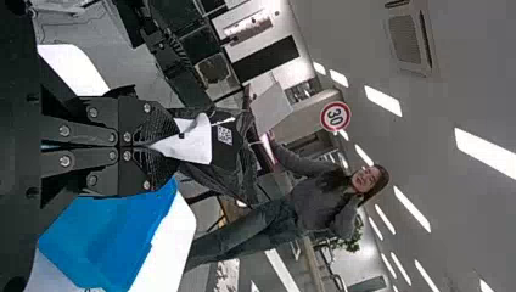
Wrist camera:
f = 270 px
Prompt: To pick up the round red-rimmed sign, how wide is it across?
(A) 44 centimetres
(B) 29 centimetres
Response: (A) 44 centimetres

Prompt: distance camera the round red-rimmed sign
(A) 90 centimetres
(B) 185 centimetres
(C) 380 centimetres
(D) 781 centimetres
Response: (C) 380 centimetres

